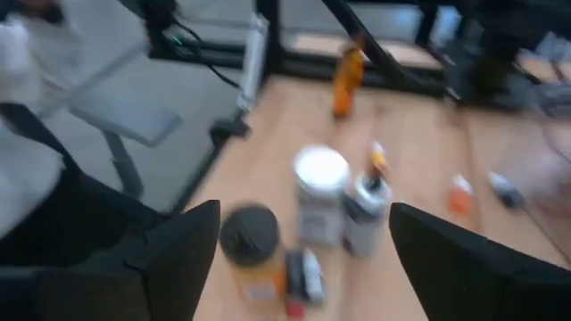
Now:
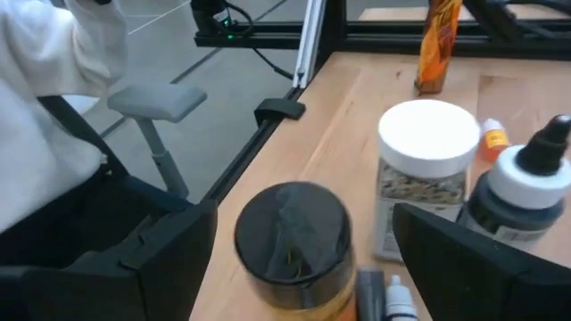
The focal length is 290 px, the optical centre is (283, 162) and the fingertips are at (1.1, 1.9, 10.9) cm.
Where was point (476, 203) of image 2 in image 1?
[349, 207]
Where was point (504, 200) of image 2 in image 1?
[360, 206]
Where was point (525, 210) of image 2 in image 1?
[366, 213]
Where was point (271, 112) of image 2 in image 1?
[222, 132]
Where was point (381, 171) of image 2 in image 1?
[299, 191]
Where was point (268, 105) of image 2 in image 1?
[220, 126]
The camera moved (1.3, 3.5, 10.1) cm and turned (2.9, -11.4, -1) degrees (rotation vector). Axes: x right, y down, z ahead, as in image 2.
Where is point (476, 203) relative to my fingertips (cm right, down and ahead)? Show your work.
Same point in image 1: (349, 207)
Lens distortion: small
Without the rotation = (349, 207) rotated by (-2.9, 11.4, 1) degrees = (413, 228)
Shift in x = 413 − 476 = -63 px
Pixels from centre = 413 − 283 = 130 px
Depth = (focal length × move right − pixels from centre × move ahead) / shift = (290 × 1.3 − 130 × 10.1) / (-63) = (377 − 1313) / (-63) = -936 / (-63) = 14.9 cm
Right of the camera ≈ 10.1 cm
Down from the camera ≈ 2.1 cm
From the fingertips = (right, down, depth) − fingertips = (10.1, 2.1, 14.9) − (1.1, 1.9, 10.9) = (9.0, 0.2, 4.0) cm
Would closing now pinch that exact spot? no
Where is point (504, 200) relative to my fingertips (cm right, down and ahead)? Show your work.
Same point in image 1: (360, 206)
Lens distortion: small
Without the rotation = (360, 206) rotated by (-2.9, 11.4, 1) degrees = (426, 227)
Shift in x = 426 − 504 = -78 px
Pixels from centre = 426 − 283 = 143 px
Depth = (focal length × move right − pixels from centre × move ahead) / shift = (290 × 1.3 − 143 × 10.1) / (-78) = (377 − 1444.3) / (-78) = -1067.3 / (-78) = 13.7 cm
Right of the camera = (x − centre x) × depth / focal length = (504 − 283) × 13.7 / 290 = 10.4 cm
Down from the camera = (y − centre y) × depth / focal length = (200 − 162) × 13.7 / 290 = 1.8 cm
From the fingertips = (right, down, depth) − fingertips = (10.4, 1.8, 13.7) − (1.1, 1.9, 10.9) = (9.3, -0.1, 2.8) cm
Would closing now pinch that exact spot? no
